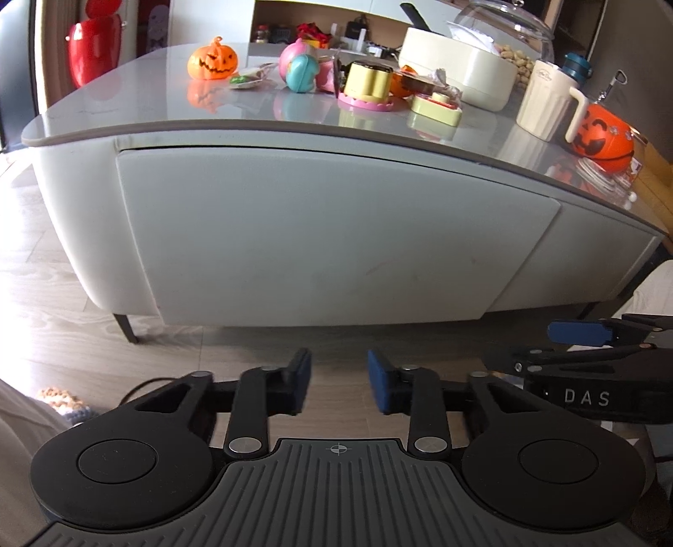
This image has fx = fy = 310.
Could you estimate how far the surface at column 428, row 69 is from the camera? Round it. Don't use digits. Answer: forty-six centimetres
What is the distance between the surface at column 519, row 494 and the surface at column 177, row 492, measured point to point? Round it. Don't use digits. Answer: six centimetres
Is it the surface at column 165, row 279 or the surface at column 519, row 494 that's closer to the camera? Answer: the surface at column 519, row 494
